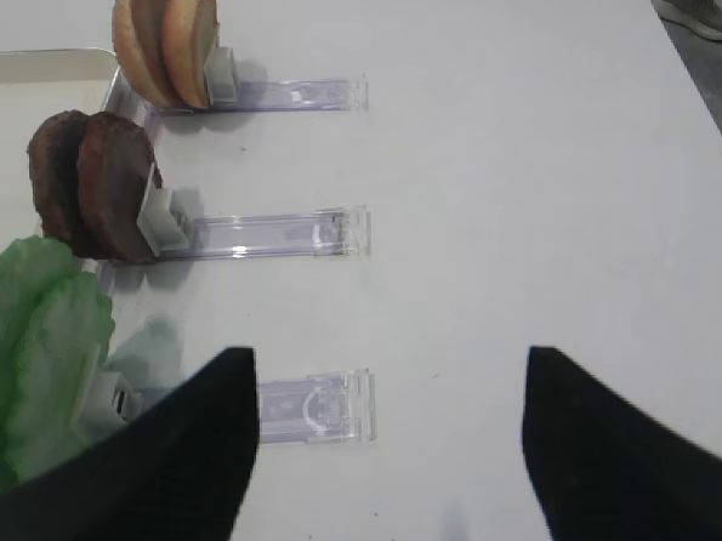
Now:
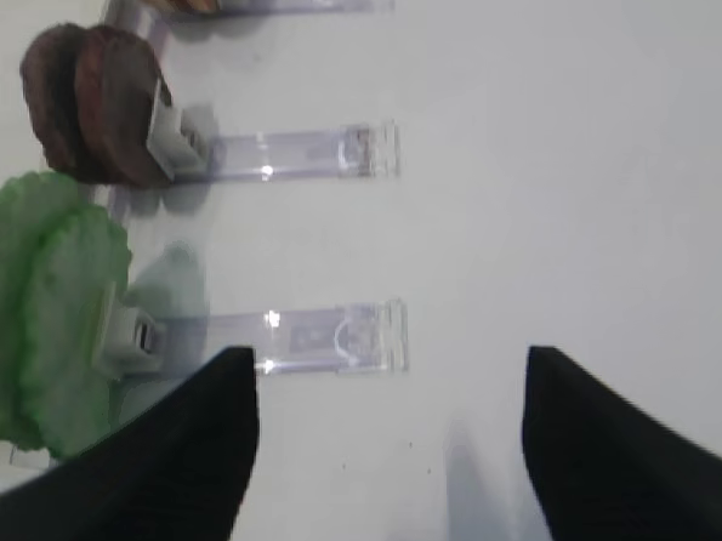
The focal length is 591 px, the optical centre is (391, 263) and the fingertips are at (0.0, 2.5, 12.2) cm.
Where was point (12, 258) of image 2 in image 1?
[11, 311]
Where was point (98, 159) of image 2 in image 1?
[92, 232]
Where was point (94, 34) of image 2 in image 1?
[98, 119]
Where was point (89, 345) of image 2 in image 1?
[69, 406]
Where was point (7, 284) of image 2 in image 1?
[5, 334]
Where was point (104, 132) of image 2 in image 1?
[101, 207]
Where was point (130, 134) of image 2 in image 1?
[124, 210]
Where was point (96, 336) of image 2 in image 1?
[76, 398]
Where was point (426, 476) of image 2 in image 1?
out of view
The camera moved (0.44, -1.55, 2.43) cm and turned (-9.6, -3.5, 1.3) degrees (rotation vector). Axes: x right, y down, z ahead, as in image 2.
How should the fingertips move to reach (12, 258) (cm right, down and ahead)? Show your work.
In image 1: (11, 311)
Lens distortion: small
With the camera's turn undone = (11, 311) rotated by (9.6, 3.5, -1.3) degrees = (60, 220)
Shift in x = 60 - 12 = 48 px
Pixels from centre = 60 - 391 = -331 px
Depth = (focal length × move right - pixels from centre × move ahead) / shift = (591 × 0.44 - (-331) × 2.43) / 48 = (260.04 - (-804.33)) / 48 = 1064.37 / 48 = 22.2 cm
Right of the camera ≈ -14.1 cm
Down from the camera ≈ -0.2 cm
From the fingertips = (right, down, depth) - fingertips = (-14.1, -0.2, 22.2) - (0.0, 2.5, 12.2) = (-14.1, -2.7, 10.0) cm
Would the fingertips close on that exact spot? no
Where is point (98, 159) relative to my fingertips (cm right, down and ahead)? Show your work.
In image 1: (92, 232)
Lens distortion: small
With the camera's turn undone = (92, 232) rotated by (9.6, 3.5, -1.3) degrees = (128, 140)
Shift in x = 128 - 98 = 30 px
Pixels from centre = 128 - 391 = -263 px
Depth = (focal length × move right - pixels from centre × move ahead) / shift = (591 × 0.44 - (-263) × 2.43) / 30 = (260.04 - (-639.09)) / 30 = 899.13 / 30 = 30.0 cm
Right of the camera ≈ -14.7 cm
Down from the camera ≈ -5.2 cm
From the fingertips = (right, down, depth) - fingertips = (-14.7, -5.2, 30.0) - (0.0, 2.5, 12.2) = (-14.7, -7.7, 17.8) cm
Would the fingertips close on that exact spot? no
